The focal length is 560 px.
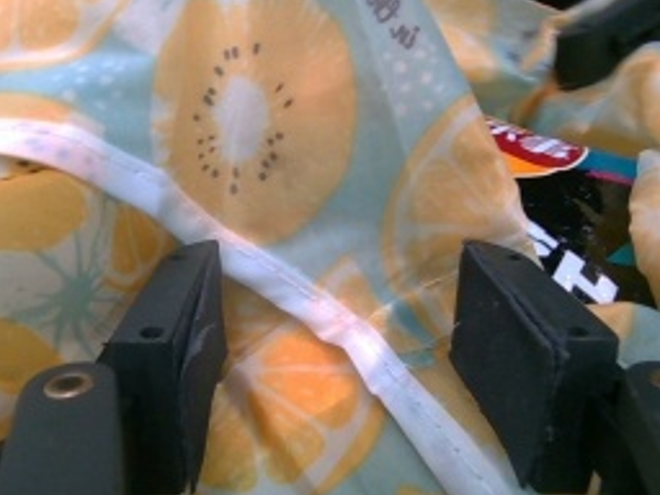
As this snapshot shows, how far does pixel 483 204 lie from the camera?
11.6cm

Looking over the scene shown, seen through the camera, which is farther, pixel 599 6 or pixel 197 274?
pixel 599 6

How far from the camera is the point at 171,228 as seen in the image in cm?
9.8

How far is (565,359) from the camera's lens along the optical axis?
7.1cm

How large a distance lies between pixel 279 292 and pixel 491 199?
0.158ft

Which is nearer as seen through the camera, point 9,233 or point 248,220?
point 9,233

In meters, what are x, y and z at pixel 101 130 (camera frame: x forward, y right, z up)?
(0.094, -0.040, 0.020)

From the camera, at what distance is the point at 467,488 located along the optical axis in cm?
8.5

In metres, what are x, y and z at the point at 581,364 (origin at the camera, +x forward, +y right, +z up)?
(0.071, 0.031, -0.015)

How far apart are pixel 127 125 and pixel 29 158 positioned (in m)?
0.017

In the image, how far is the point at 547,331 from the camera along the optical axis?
0.242 feet

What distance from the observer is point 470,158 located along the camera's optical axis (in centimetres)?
11.7

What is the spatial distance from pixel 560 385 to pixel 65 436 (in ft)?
0.192

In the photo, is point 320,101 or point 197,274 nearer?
point 197,274

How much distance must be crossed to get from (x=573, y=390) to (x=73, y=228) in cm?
7.7

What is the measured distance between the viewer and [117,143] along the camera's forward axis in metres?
0.095

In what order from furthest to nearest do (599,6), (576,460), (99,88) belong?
1. (599,6)
2. (99,88)
3. (576,460)

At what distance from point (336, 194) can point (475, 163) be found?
31mm

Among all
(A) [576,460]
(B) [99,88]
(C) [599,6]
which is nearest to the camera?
(A) [576,460]

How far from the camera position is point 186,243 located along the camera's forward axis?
101mm

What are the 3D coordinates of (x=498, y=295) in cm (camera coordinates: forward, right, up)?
(8.6, 2.5, -0.7)

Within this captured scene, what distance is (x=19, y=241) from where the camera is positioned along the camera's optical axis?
84mm
